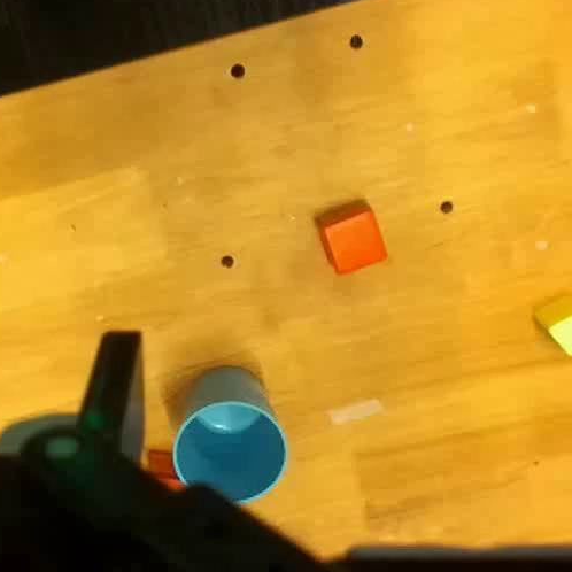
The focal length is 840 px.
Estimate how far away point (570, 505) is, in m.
0.673
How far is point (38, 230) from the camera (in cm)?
59.6
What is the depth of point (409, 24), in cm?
55.6
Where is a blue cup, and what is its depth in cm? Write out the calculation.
Location: (233, 451)
Edges: (180, 424), (287, 443)
Size in the image = sqrt((287 - 180)**2 + (443 - 424)**2) = 109 px
Actual size ~ 8.1 cm
Distance = focal length * actual size / size in the image = 840 * 8.1 / 109 = 62.4 cm
